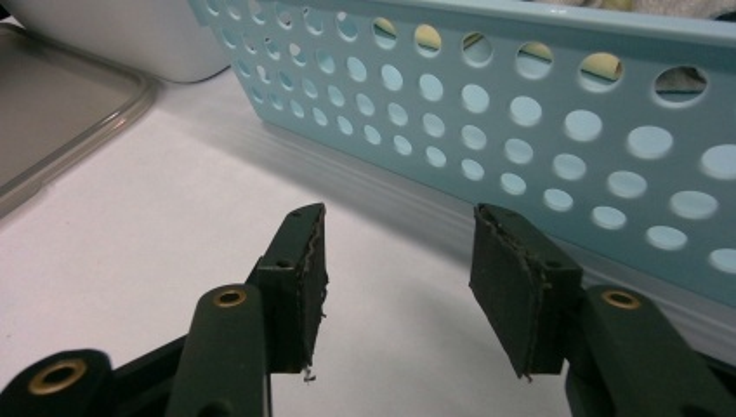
(1) Does the basket wall at (x=537, y=112) or the spot at (x=158, y=138) sit farther from the camera? Tell me briefly.
Solution: The spot at (x=158, y=138) is more distant.
(2) Which is closer: the spot at (x=691, y=202), the spot at (x=370, y=143)? Tell me briefly.
Solution: I'd say the spot at (x=691, y=202).
(3) The spot at (x=577, y=397) is how far from the camera? [cm] Tell me briefly.
Solution: About 6.5 centimeters from the camera.
(4) Any idea how far the basket wall at (x=537, y=112) is from the spot at (x=691, y=202)? [cm] Tell me briefly.
Solution: Close to 4.4 centimeters.
(5) Estimate the camera's range to the spot at (x=641, y=360). [cm] Tell me briefly.
Solution: About 5.2 centimeters.
(6) What distance separates the spot at (x=354, y=280) from the camera? [cm] Tell me briefly.
Solution: 14.1 centimeters from the camera.
(7) Tell me how far into the scene the spot at (x=594, y=315) sits, measured from the camera. [cm] Tell me briefly.
Solution: About 6.2 centimeters from the camera.
